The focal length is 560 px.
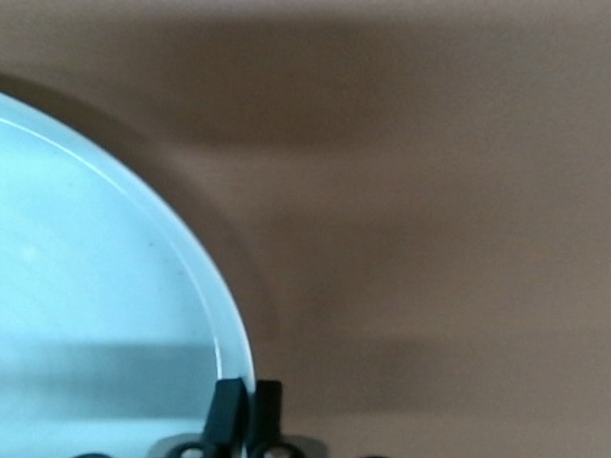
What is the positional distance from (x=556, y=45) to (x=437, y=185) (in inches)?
1.76

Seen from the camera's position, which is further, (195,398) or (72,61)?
(195,398)

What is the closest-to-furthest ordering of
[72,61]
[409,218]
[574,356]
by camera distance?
1. [72,61]
2. [409,218]
3. [574,356]

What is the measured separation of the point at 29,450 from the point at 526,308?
157 mm

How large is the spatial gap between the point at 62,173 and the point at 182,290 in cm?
4.4

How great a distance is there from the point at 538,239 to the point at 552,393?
5.6 cm

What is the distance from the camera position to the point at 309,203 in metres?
0.150

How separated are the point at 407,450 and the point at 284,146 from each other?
0.110 m

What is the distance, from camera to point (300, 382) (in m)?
0.173

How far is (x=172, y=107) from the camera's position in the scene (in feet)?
0.453

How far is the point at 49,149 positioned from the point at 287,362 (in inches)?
3.56

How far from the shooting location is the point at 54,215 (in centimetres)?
14.4

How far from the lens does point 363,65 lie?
137mm

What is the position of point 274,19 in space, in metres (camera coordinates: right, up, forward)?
(-0.007, 0.050, 0.131)

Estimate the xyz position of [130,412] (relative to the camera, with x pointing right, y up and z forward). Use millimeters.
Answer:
(-53, -55, 167)

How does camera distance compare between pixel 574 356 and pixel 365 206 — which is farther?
pixel 574 356

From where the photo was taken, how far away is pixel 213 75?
0.446 ft

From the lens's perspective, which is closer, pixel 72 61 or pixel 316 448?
pixel 72 61

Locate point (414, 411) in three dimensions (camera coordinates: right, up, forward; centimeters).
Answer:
(3.4, -5.8, 18.0)

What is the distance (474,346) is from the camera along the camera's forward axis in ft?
0.562

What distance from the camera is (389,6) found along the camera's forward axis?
131mm

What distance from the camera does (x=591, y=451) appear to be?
190 mm

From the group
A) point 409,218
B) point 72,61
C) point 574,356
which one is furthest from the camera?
point 574,356
